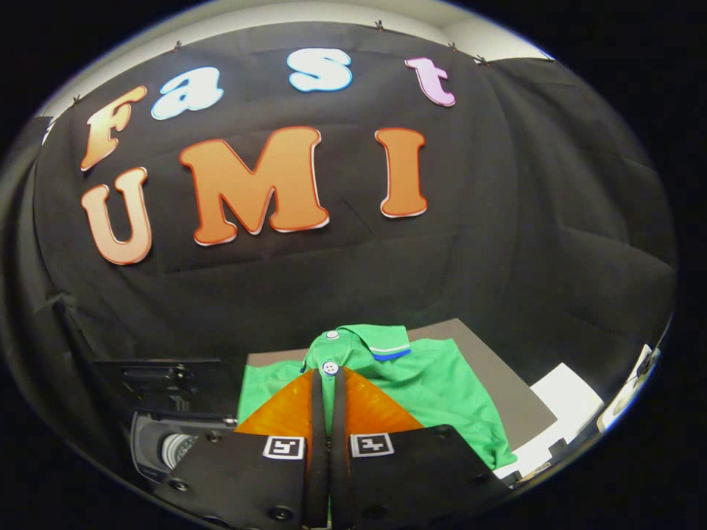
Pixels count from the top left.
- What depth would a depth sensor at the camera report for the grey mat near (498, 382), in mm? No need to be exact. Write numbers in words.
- Two hundred seventy millimetres
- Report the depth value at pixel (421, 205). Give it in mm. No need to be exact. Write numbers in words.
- Six hundred ninety-seven millimetres
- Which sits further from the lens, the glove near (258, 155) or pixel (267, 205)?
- Not in this picture
